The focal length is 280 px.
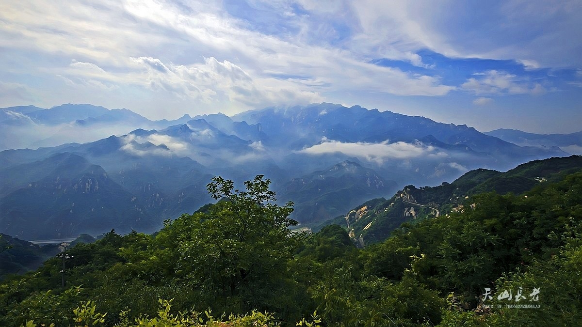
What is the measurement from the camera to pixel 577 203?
635 inches

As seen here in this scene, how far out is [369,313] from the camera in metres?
8.40

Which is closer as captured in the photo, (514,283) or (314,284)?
(514,283)

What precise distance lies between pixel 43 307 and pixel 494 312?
1082 cm

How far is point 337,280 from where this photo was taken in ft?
46.5

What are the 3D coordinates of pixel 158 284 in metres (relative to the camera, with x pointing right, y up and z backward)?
(-6.08, -5.56, -12.79)

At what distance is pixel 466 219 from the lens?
1978cm

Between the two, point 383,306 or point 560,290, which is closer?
point 560,290

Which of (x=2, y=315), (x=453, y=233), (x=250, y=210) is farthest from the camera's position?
(x=453, y=233)

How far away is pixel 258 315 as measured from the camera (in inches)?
228

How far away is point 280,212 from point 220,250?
3.53 m

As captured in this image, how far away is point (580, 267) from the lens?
779 cm

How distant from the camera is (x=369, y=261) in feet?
73.6

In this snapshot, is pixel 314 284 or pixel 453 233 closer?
pixel 314 284

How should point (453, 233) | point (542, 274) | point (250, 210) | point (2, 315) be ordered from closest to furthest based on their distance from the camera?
point (2, 315)
point (542, 274)
point (250, 210)
point (453, 233)

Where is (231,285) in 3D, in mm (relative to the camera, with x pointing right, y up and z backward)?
(-2159, -4441, -10102)

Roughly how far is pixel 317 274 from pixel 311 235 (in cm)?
409

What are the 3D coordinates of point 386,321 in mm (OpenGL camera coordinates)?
(2753, -4568, -8031)

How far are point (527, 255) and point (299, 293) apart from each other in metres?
12.7

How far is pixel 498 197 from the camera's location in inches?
723

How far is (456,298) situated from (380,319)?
7390 mm

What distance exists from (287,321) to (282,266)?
268cm

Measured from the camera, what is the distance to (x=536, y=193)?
74.6 ft
